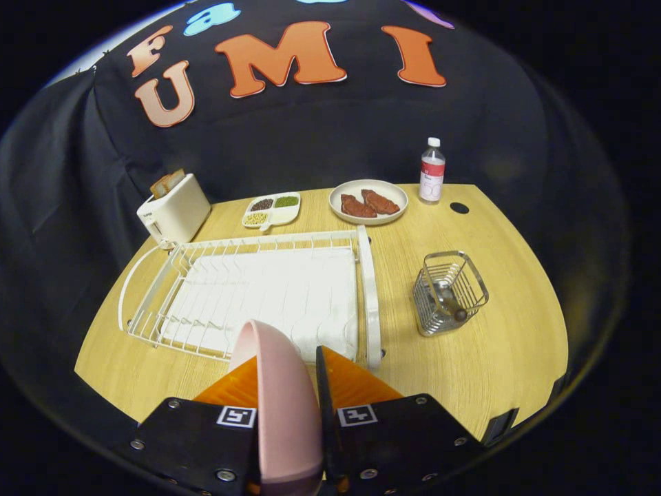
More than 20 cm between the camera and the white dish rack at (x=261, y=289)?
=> yes
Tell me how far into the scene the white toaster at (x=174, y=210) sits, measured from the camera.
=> around 44.3 cm
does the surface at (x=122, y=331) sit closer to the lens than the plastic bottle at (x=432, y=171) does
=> yes
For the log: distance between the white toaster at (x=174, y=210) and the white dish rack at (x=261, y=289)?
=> around 32.7 cm
